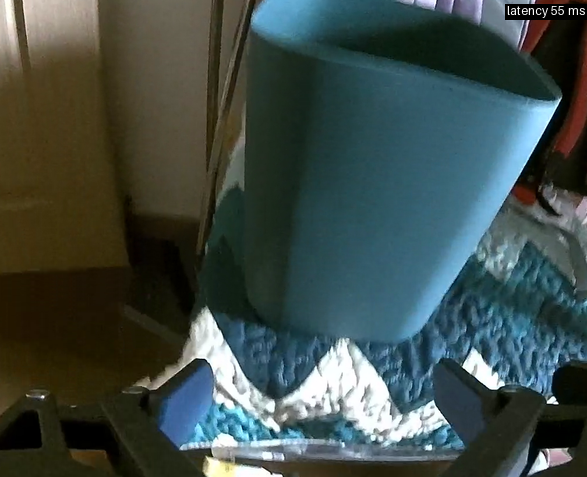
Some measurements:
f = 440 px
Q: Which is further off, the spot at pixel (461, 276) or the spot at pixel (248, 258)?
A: the spot at pixel (461, 276)
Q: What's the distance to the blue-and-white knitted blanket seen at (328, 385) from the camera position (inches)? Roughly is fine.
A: 16 inches
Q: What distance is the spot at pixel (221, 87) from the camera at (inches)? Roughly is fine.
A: 27 inches
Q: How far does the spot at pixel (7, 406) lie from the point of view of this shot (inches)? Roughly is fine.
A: 27 inches
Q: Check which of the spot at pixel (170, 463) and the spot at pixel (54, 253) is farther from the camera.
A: the spot at pixel (54, 253)
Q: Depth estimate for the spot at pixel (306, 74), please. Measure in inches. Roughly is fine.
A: 9 inches
